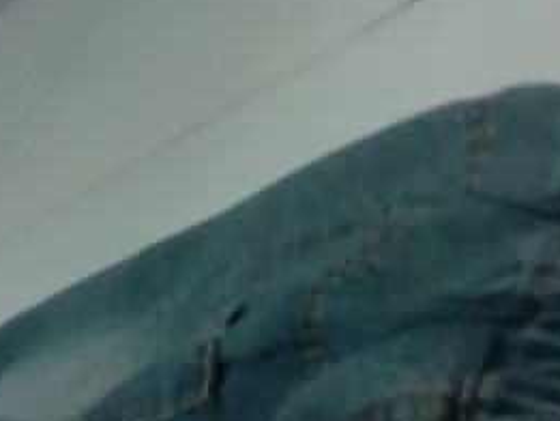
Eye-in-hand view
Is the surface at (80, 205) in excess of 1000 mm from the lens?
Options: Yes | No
No

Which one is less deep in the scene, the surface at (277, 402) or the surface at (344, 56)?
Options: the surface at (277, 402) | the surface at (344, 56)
the surface at (277, 402)

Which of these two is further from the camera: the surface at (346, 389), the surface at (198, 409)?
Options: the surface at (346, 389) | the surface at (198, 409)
the surface at (198, 409)

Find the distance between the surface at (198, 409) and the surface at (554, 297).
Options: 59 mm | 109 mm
109 mm

